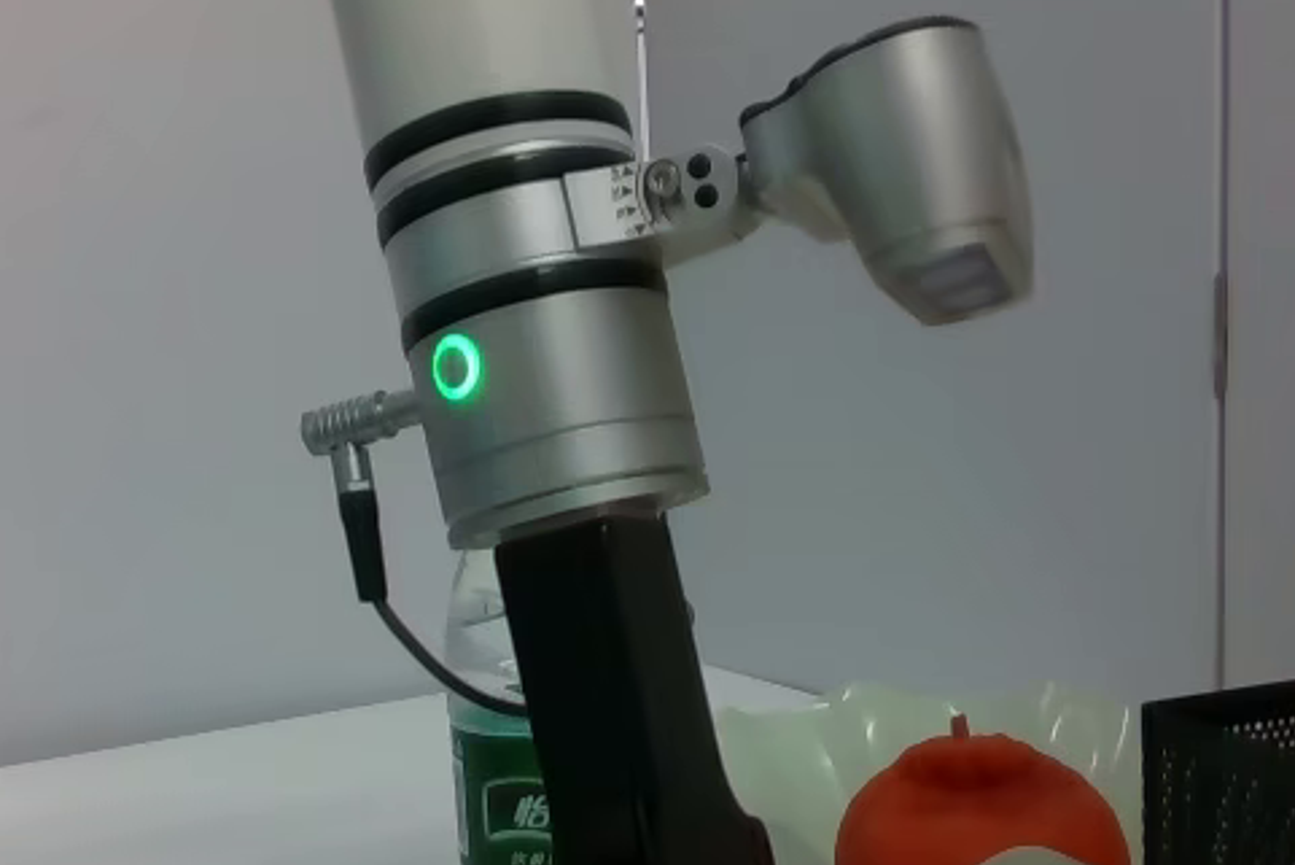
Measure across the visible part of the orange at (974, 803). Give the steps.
Physical size ≈ 7.6 cm
Edges: (846, 810), (1099, 797)
Size in the image = sqrt((1099 - 846)^2 + (810 - 797)^2) = 253 px
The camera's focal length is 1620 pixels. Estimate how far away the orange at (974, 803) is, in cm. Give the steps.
Depth = focal length * physical size / size in the image = 1620 * 7.6 / 253 = 48.7 cm
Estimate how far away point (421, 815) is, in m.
0.717
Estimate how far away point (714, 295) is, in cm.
94.2
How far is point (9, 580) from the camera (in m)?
0.852
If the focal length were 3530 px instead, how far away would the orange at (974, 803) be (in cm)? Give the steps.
Depth = focal length * physical size / size in the image = 3530 * 7.6 / 253 = 106.0 cm
